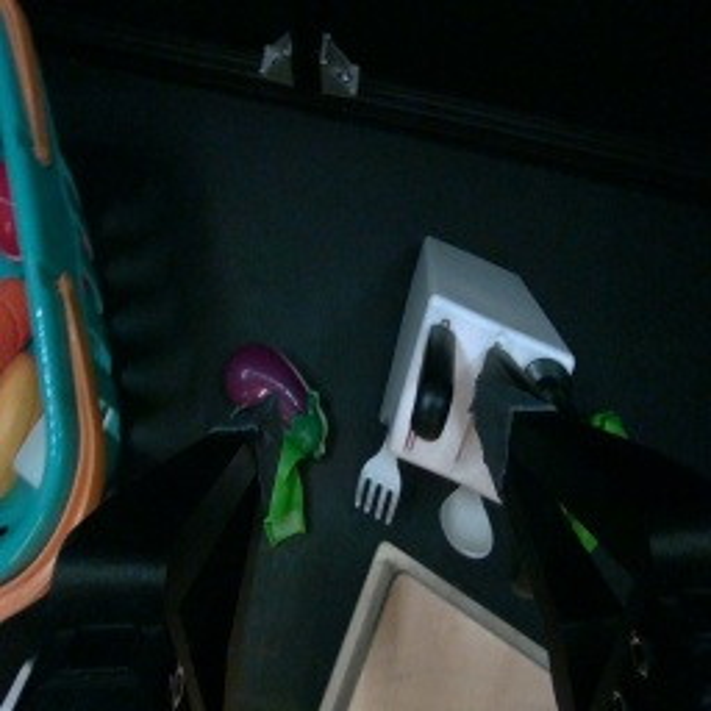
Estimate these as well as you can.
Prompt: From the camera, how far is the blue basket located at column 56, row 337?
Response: 20.5 cm

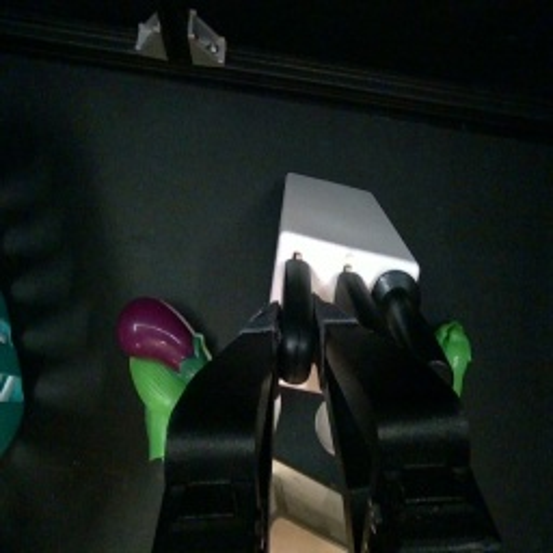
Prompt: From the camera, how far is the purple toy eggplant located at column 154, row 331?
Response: 26.5 cm

